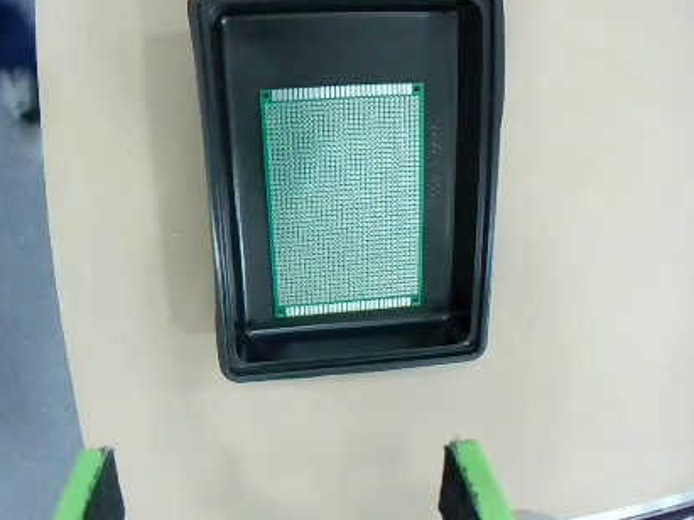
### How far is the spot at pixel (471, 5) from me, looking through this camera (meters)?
0.256 meters.

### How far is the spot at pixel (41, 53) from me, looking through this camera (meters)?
0.253 meters.

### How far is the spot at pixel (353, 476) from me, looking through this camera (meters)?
0.372 meters.

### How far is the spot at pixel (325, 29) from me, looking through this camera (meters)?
0.271 meters.

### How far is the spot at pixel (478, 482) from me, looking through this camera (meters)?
0.130 meters.

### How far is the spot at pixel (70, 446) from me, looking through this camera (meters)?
1.326 meters.

